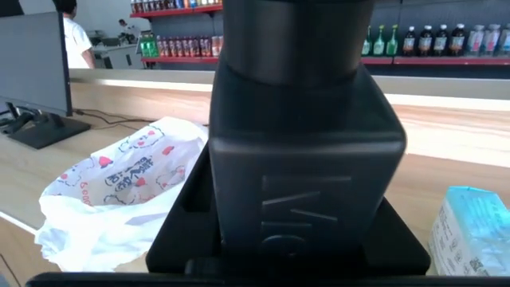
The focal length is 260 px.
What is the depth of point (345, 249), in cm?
7.1
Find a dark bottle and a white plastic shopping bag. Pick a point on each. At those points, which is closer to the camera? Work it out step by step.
Dark bottle: pixel (457, 33), depth ≈ 164.3 cm
White plastic shopping bag: pixel (135, 176), depth ≈ 55.5 cm
Compare the depths: 55.5 < 164.3
Closer: white plastic shopping bag
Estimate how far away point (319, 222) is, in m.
0.06
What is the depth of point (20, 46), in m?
0.81
